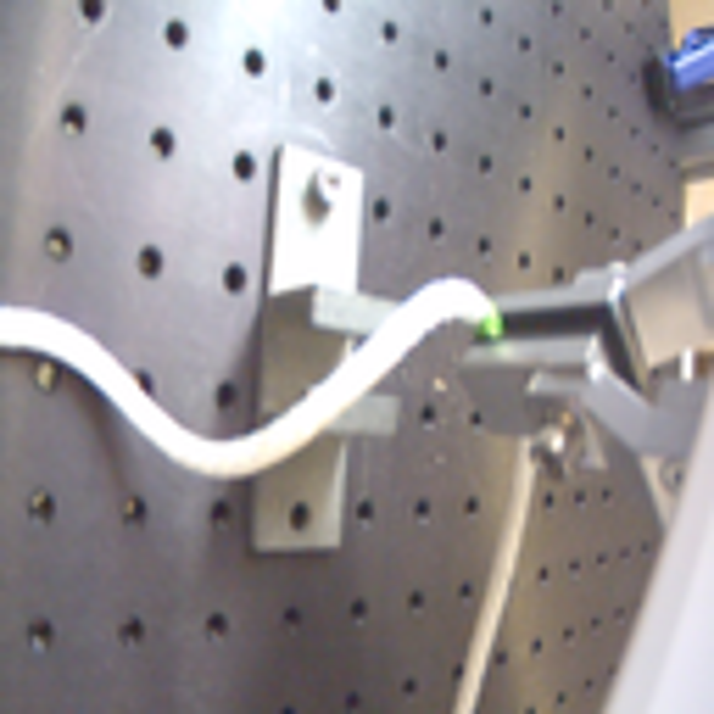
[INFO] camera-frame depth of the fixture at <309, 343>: 6.4 inches
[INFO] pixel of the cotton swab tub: Not in view
